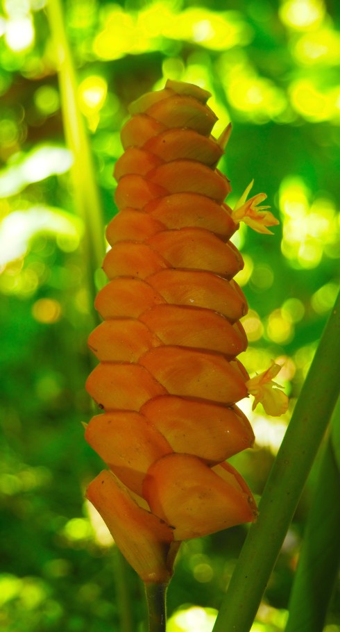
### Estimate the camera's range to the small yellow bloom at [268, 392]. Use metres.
Approx. 0.351 m

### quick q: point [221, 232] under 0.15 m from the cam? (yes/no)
No

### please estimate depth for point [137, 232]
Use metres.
Approx. 0.349 m

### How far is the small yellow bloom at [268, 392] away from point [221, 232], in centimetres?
Approx. 6.5 cm

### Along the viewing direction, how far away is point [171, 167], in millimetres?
Approx. 351 mm

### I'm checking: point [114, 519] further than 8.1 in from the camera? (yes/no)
Yes

